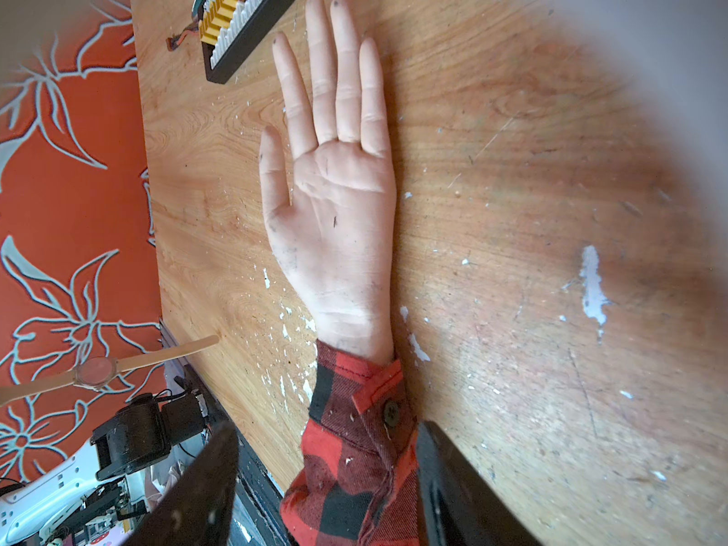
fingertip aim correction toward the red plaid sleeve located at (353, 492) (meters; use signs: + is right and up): +0.014, -0.096
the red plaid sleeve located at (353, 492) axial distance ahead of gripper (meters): 0.039
